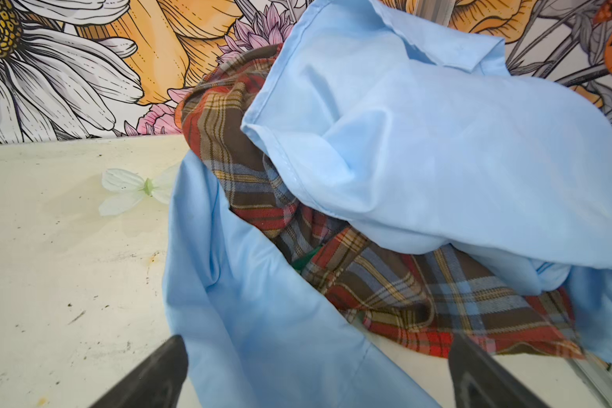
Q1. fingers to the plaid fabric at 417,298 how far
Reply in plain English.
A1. The distance from the fingertips to the plaid fabric at 417,298 is 0.105 meters.

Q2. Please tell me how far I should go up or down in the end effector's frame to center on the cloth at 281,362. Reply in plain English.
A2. The up/down move of the end effector in its own frame that lines it up with the cloth at 281,362 is 0.076 meters down.

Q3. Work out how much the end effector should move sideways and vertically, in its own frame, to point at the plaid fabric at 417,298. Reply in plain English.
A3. The in-plane displacement from the gripper axis to the plaid fabric at 417,298 amounts to 0.068 meters to the right and 0.047 meters down.

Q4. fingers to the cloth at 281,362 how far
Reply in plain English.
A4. The distance from the fingertips to the cloth at 281,362 is 0.091 meters.

